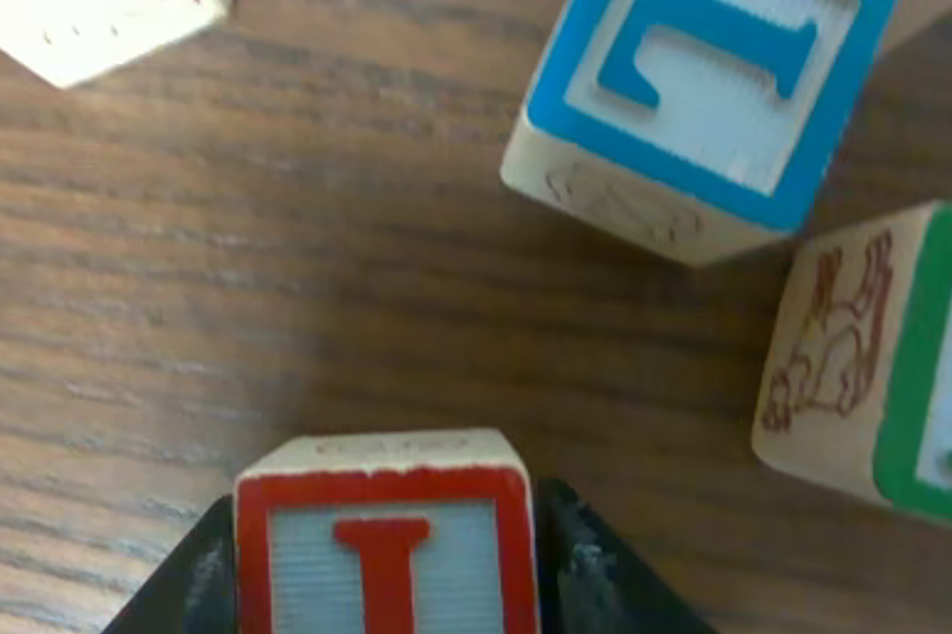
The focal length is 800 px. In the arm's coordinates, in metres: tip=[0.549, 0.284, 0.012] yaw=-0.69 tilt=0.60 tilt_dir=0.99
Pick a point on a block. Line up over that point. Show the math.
Block: pixel (388, 578)
Where the gripper would land: (370, 561)
Gap right in the picture ≈ 0.003 m
Gap up in the picture ≈ 0.003 m
Picture right, in the arm's axes = (cos(yaw), sin(yaw)) = (cos(-0.69), sin(-0.69)) = (0.771, -0.637)
Picture up, in the arm's axes = (-sin(yaw), cos(yaw)) = (0.637, 0.771)
Move = gap right × picture right + gap up × picture up = 0.003 × (0.771, -0.637) + 0.003 × (0.637, 0.771) = (0.004, 0.000) m
Goal = tip + move = (0.549, 0.284) + (0.004, 0.000) = (0.553, 0.284) m
Length of the move = √(0.004² + 0.000²) = 0.004 m
Lined up to begin with (within 0.02 m)? 0.004 < 0.02, so yes
